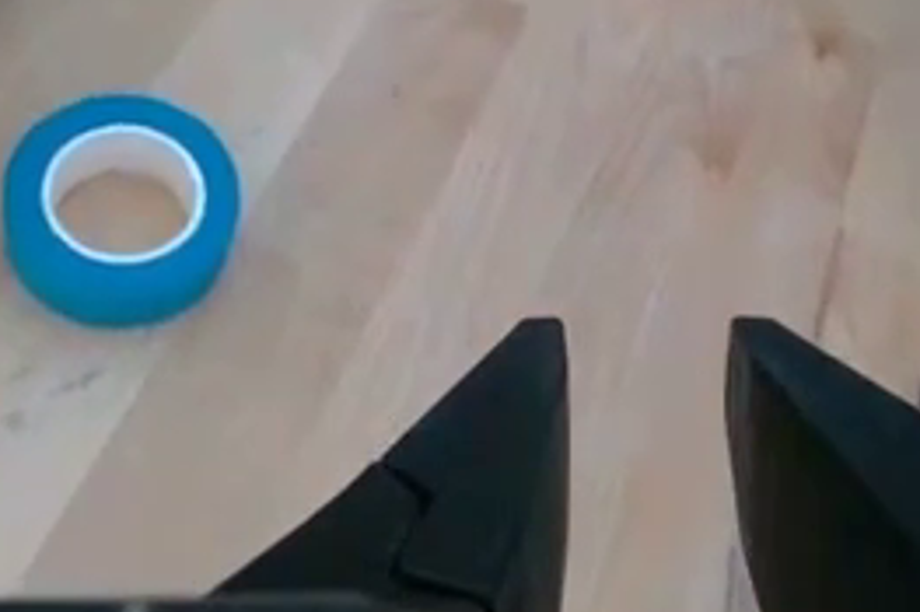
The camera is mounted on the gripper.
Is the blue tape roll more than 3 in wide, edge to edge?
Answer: no
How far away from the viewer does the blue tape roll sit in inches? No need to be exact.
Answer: 13
